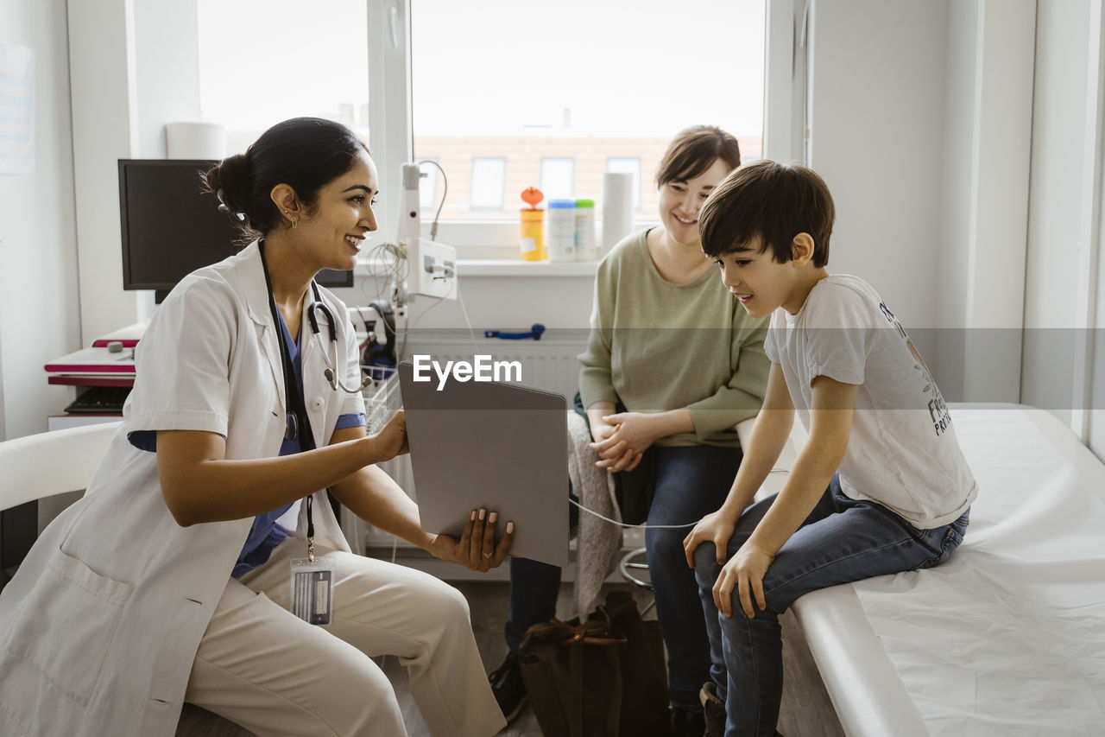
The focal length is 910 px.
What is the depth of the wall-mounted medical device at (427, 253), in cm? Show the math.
Opposite edges: (417, 163), (432, 297)
Actual span ≈ 32.4 cm
Span in pixels = sqrt((432 - 417)^2 + (297 - 163)^2) = 135 px
Depth = focal length * actual span / span in pixels = 910 * 32.4 / 135 = 218.4 cm
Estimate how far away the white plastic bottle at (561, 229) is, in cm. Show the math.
Opposite edges: (561, 198), (561, 261)
Actual span ≈ 17.7 cm
Span in pixels = 261 - 198 = 63 px
Depth = focal length * actual span / span in pixels = 910 * 17.7 / 63 = 255.7 cm
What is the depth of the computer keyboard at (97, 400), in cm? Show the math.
Opposite edges: (66, 407), (123, 409)
Actual span ≈ 12.5 cm
Span in pixels = sqrt((123 - 66)^2 + (409 - 407)^2) = 57 px
Depth = focal length * actual span / span in pixels = 910 * 12.5 / 57 = 199.6 cm
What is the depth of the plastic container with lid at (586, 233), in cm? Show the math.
Opposite edges: (583, 199), (585, 260)
Actual span ≈ 17.5 cm
Span in pixels = sqrt((585 - 583)^2 + (260 - 199)^2) = 61 px
Depth = focal length * actual span / span in pixels = 910 * 17.5 / 61 = 261.1 cm
